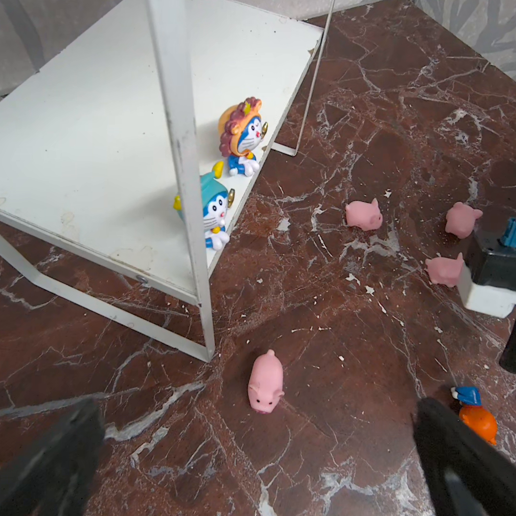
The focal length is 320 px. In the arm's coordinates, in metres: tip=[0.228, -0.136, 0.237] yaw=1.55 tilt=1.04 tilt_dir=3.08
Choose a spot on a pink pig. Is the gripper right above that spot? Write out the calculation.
Pink pig: pixel (265, 384)
Where the gripper would land: (234, 444)
Offset right in the image: about 0.026 m
Offset up in the image: about 0.043 m
Image right, in the arm's axes = (cos(yaw), sin(yaw)) = (cos(1.55), sin(1.55)) = (0.021, 1.000)
Image up, in the arm's axes = (-sin(yaw), cos(yaw)) = (-1.000, 0.021)
Move = offset right * image right + offset up * image up = 0.026 * (0.021, 1.000) + 0.043 * (-1.000, 0.021) = (-0.042, 0.027) m
Goal = tip + move = (0.228, -0.136) + (-0.042, 0.027) = (0.186, -0.109) m
Length of the move = sqrt((-0.042)^2 + 0.027^2) = 0.050 m
Lined up (within 0.02 m)? 0.050 >= 0.02, so no
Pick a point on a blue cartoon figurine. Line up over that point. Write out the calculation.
Blue cartoon figurine: pixel (243, 129)
Where the gripper would land: (234, 444)
Offset right in the image: about -0.005 m, ignoring height (the point only appears right of the landing spot because of the viewpoint)
Offset up in the image: about 0.147 m
Image right, in the arm's axes = (cos(yaw), sin(yaw)) = (cos(1.55), sin(1.55)) = (0.021, 1.000)
Image up, in the arm's axes = (-sin(yaw), cos(yaw)) = (-1.000, 0.021)
Move = offset right * image right + offset up * image up = -0.005 * (0.021, 1.000) + 0.147 * (-1.000, 0.021) = (-0.147, -0.002) m
Goal = tip + move = (0.228, -0.136) + (-0.147, -0.002) = (0.081, -0.138) m
Length of the move = sqrt((-0.147)^2 + (-0.002)^2) = 0.147 m
Lined up to begin with (within 0.02 m)? 0.147 >= 0.02, so no
